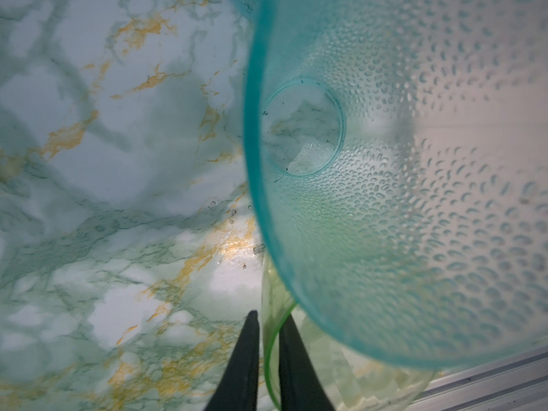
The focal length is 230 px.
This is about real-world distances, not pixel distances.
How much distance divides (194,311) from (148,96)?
133 millimetres

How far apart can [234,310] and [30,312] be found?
0.127m

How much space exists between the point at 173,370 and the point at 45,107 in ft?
0.584

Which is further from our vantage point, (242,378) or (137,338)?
(137,338)

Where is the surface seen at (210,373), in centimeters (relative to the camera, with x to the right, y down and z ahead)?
(-4.8, 11.8, 18.1)

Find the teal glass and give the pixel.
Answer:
(423, 213)

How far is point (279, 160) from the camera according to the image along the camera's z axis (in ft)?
0.475

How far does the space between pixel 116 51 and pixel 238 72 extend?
0.064m

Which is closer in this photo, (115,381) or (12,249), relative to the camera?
(12,249)

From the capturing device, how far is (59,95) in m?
0.115

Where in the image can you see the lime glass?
(369,380)

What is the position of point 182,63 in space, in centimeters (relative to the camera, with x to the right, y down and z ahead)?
(-5.0, -7.3, 12.0)

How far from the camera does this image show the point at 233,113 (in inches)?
5.20

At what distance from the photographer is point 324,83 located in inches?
5.24

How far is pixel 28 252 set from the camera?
0.134 m

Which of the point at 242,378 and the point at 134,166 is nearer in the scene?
the point at 242,378

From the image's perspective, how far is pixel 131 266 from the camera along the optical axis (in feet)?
0.484

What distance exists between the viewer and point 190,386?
181mm

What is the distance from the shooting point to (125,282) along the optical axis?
0.492 ft
